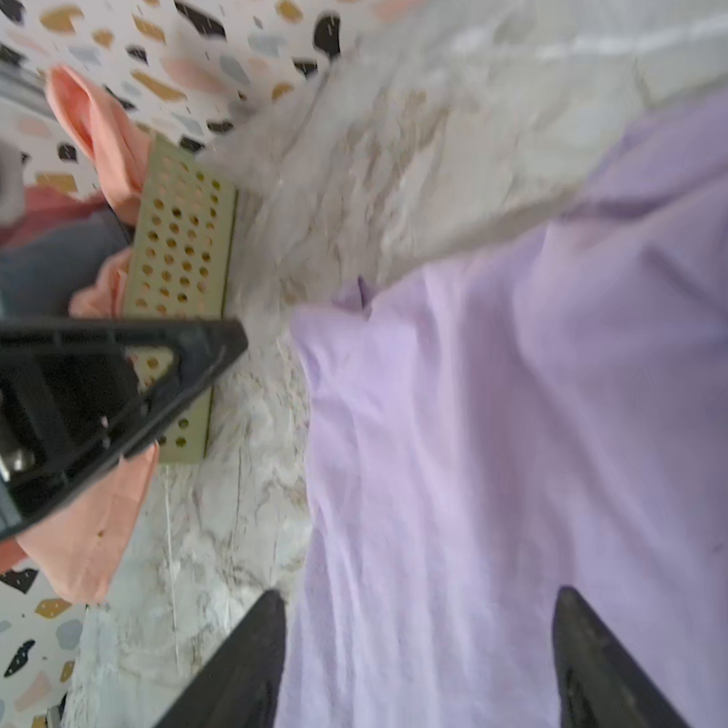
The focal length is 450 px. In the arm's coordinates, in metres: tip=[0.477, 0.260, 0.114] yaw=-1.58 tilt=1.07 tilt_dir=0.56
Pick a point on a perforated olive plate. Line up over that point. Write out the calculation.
Perforated olive plate: pixel (179, 256)
Where the gripper would land: (594, 583)
Error right in the image ≈ -0.320 m
Error up in the image ≈ 0.236 m
Image right, in the arm's axes = (cos(yaw), sin(yaw)) = (cos(-1.58), sin(-1.58)) = (-0.009, -1.000)
Image up, in the arm's axes = (-sin(yaw), cos(yaw)) = (1.000, -0.009)
Move = error right × image right + error up × image up = -0.320 × (-0.009, -1.000) + 0.236 × (1.000, -0.009) = (0.239, 0.318) m
Target = tip + move = (0.477, 0.260) + (0.239, 0.318) = (0.716, 0.578) m
Length of the move = √(0.239² + 0.318²) = 0.398 m
Already lined up (within 0.02 m)? 0.398 ≥ 0.02, so no
